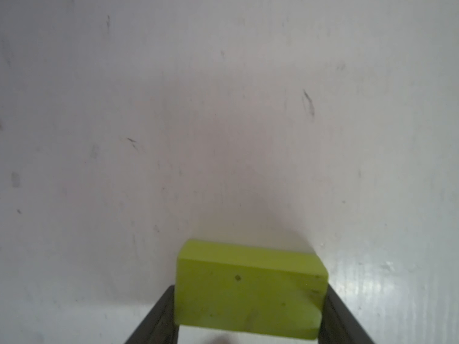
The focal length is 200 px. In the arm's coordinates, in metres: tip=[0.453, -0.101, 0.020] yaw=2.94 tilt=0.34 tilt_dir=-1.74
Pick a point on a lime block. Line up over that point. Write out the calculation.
Lime block: at (250, 290)
Going straight down, the gripper lands at: (235, 289)
Error right in the picture ≈ 0.006 m
Error up in the picture ≈ 0.012 m
Picture right, in the arm's axes = (cos(yaw), sin(yaw)) = (cos(2.94), sin(2.94)) = (-0.980, 0.200)
Picture up, in the arm's axes = (-sin(yaw), cos(yaw)) = (-0.200, -0.980)
Move = error right * picture right + error up * picture up = 0.006 * (-0.980, 0.200) + 0.012 * (-0.200, -0.980) = (-0.008, -0.011) m
New position = tip + move = (0.453, -0.101) + (-0.008, -0.011) = (0.445, -0.112) m
Distance to move = sqrt((-0.008)^2 + (-0.011)^2) = 0.014 m
Lined up before moving (within 0.02 m)? 0.014 < 0.02, so yes
